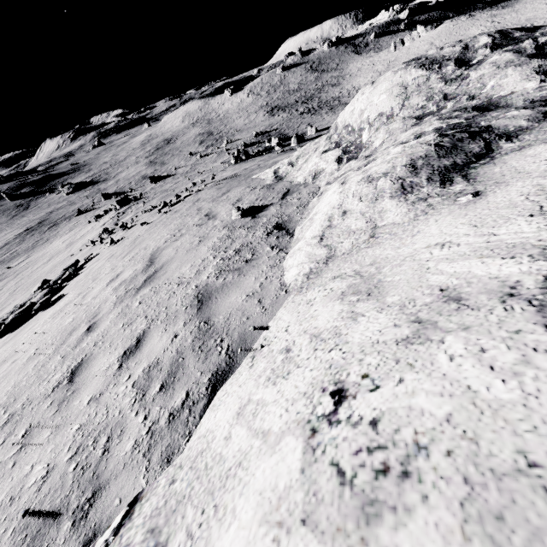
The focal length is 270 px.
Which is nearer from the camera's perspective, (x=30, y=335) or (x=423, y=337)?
(x=423, y=337)

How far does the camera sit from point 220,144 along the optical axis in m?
59.6

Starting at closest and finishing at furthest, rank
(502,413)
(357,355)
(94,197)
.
(502,413) → (357,355) → (94,197)

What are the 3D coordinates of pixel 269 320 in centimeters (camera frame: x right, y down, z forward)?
(-4, 54, 310)

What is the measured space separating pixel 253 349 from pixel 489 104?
573 cm

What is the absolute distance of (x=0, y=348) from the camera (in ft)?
26.2

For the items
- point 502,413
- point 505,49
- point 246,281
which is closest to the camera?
point 502,413

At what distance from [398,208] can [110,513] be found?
4016mm

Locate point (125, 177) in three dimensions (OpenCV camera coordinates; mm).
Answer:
(-35683, -23137, 65812)

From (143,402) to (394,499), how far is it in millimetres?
2646

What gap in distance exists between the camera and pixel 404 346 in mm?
1625

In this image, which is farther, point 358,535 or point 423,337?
point 423,337

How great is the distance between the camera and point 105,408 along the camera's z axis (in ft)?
10.1

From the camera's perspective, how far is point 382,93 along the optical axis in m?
6.49

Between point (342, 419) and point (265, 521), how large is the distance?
0.57 meters

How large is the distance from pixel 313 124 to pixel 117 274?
47.6 metres

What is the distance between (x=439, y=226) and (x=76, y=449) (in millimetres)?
4250

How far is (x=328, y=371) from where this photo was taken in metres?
1.81

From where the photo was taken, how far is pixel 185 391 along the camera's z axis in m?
2.76

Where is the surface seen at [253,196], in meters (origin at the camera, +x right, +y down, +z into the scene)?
(-0.62, -2.39, 8.45)

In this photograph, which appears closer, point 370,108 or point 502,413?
point 502,413

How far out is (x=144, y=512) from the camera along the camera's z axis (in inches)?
73.9

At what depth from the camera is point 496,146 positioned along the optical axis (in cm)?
360
